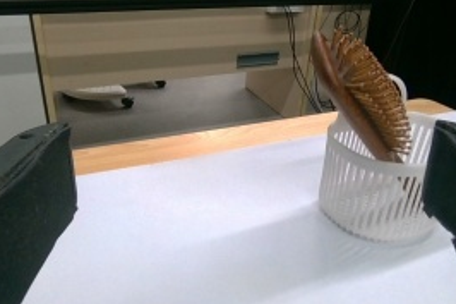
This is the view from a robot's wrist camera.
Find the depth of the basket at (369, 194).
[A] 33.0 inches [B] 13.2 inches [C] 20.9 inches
[B] 13.2 inches
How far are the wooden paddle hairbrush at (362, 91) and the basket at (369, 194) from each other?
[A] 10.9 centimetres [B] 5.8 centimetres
[A] 10.9 centimetres
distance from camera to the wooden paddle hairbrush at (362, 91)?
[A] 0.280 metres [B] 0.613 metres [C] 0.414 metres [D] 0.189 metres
[A] 0.280 metres
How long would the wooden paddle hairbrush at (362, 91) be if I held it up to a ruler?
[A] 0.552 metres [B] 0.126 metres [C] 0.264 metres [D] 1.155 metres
[B] 0.126 metres
